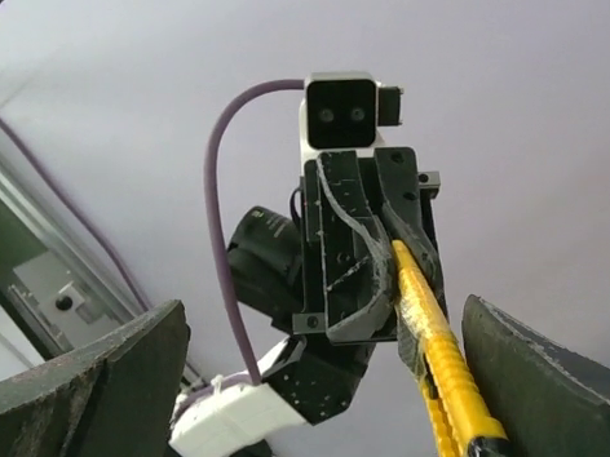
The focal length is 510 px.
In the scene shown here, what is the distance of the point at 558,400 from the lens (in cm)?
8.5

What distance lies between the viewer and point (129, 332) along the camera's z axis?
0.115 m

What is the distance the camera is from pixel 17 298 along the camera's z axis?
0.691m

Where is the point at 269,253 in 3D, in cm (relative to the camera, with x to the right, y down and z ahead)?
(-2.3, 1.7, 34.1)

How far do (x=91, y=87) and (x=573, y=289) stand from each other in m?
0.743

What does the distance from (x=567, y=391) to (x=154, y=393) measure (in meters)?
0.090

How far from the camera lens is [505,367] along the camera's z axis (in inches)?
4.37

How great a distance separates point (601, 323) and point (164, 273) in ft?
2.175

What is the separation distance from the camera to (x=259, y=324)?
0.754 m

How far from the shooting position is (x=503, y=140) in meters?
0.670

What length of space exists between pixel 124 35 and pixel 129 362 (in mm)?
678

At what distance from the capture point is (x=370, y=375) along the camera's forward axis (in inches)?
31.10

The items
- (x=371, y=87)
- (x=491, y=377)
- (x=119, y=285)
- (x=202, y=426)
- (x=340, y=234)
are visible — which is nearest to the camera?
(x=491, y=377)

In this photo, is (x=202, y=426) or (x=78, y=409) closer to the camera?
(x=78, y=409)

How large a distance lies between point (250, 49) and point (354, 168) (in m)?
0.468

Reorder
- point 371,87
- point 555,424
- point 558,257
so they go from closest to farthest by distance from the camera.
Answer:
1. point 555,424
2. point 371,87
3. point 558,257

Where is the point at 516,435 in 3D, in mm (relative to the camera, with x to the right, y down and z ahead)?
(45, 44, 104)

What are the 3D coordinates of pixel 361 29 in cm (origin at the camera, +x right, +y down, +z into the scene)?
(7.3, -25.6, 65.2)

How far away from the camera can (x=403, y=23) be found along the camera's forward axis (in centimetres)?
64.5

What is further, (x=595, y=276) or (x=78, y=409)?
(x=595, y=276)

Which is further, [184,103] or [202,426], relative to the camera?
[184,103]

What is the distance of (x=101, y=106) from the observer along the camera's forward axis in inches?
28.34
